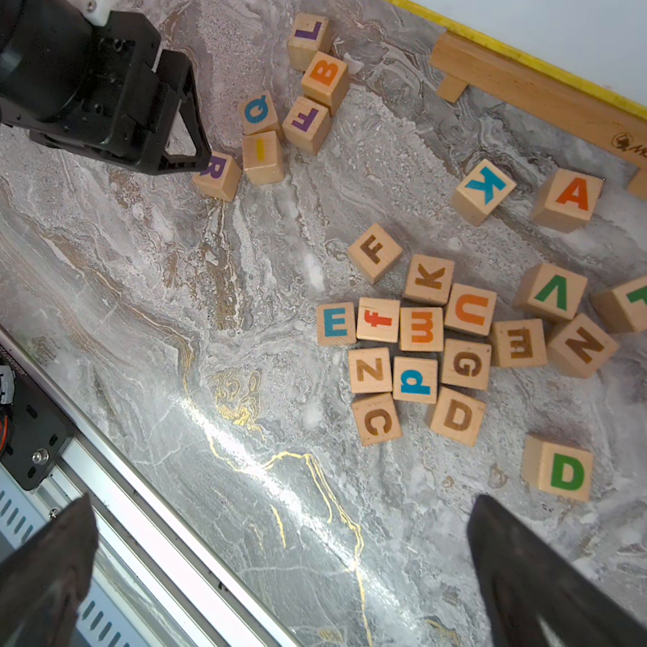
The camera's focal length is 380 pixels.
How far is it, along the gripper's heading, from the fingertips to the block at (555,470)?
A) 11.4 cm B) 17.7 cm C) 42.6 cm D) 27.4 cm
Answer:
A
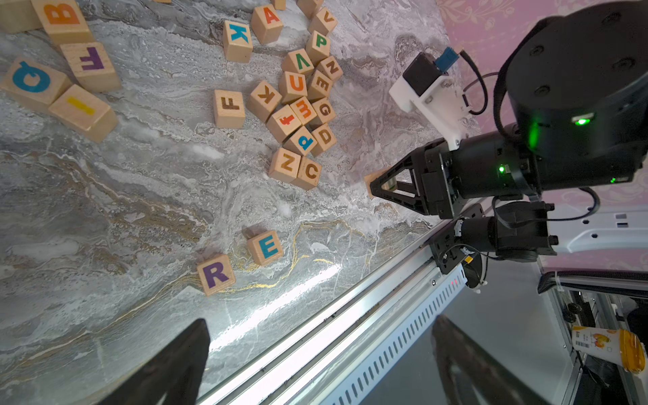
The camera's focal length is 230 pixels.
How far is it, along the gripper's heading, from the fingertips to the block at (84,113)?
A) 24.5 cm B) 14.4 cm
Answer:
B
